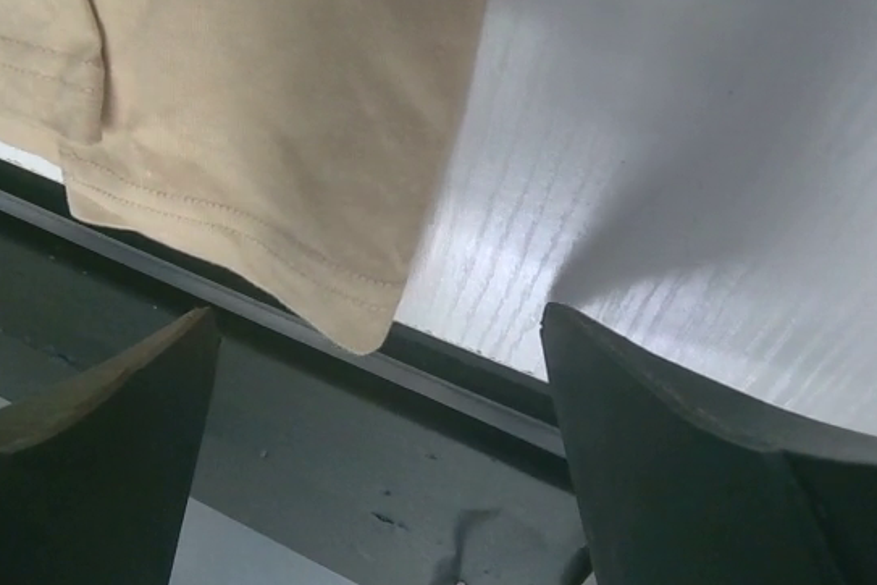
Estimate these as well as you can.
Prompt: Which way must you shift to be aligned with the cloth near (x=233, y=34): left or right?
Response: left

Prompt: Measured only along the gripper's pointing direction, how far away from the fingertips is the cloth near (x=233, y=34)?
Response: 4.9 cm

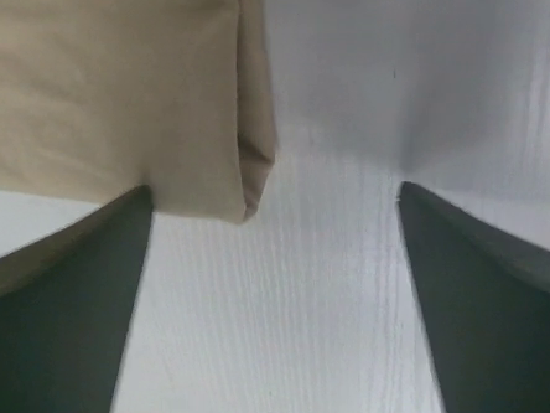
Prompt: Which way must you shift to be aligned with the cloth near (x=72, y=40): left or right?
Response: left

Prompt: Measured only along the gripper's pointing direction, how far away from the fingertips is the cloth near (x=72, y=40)?
Response: 5.1 cm

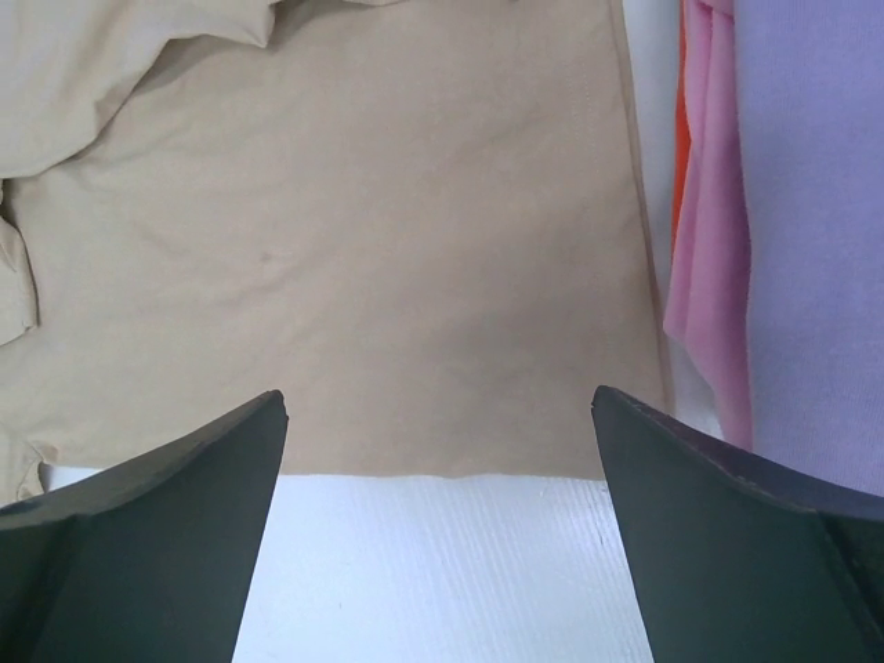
Prompt: Which way must you shift to be aligned with the cloth near (x=373, y=217): left or right?
Response: left

Prompt: Measured only along the gripper's pointing direction, how far away from the fingertips is the cloth near (x=373, y=217)?
Response: 13.9 cm

